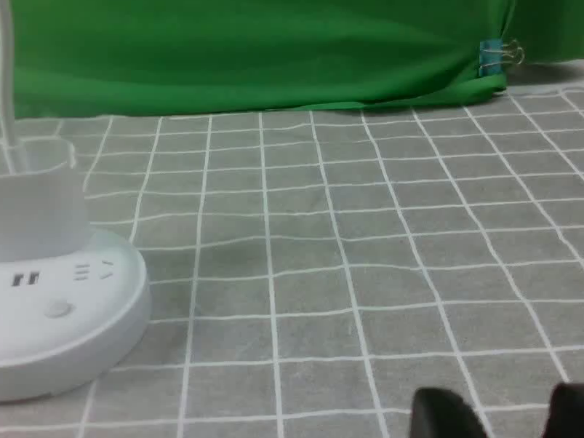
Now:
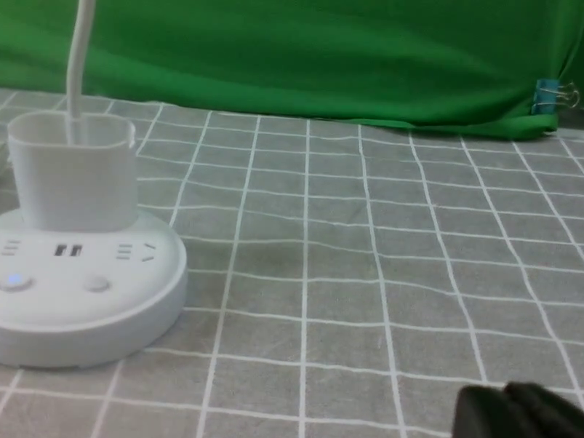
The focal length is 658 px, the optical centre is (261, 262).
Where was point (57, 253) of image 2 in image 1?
[14, 284]
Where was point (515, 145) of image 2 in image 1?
[466, 110]
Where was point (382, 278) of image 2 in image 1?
[346, 263]
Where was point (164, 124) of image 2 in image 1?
[116, 137]
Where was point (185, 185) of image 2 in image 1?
[142, 197]
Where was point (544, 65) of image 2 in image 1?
[484, 26]
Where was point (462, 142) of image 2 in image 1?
[414, 114]
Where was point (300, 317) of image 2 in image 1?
[268, 314]
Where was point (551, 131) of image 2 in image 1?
[501, 90]
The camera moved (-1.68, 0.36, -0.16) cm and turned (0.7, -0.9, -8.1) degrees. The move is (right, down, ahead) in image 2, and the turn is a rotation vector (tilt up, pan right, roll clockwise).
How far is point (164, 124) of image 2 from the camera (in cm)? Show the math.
In image 1: (116, 137)
Lens distortion: small
Corrected for the turn = (116, 137) rotated by (-0.7, 0.9, 8.1) degrees = (145, 127)
Parallax in x = 145 - 164 = -19 px
Pixels from centre = 145 - 261 = -116 px
Depth = (focal length * move right - pixels from centre * move ahead) / parallax = (658 * (-1.68) - (-116) * (-0.16)) / (-19) = (-1105.44 - 18.56) / (-19) = -1124 / (-19) = 59.2 cm
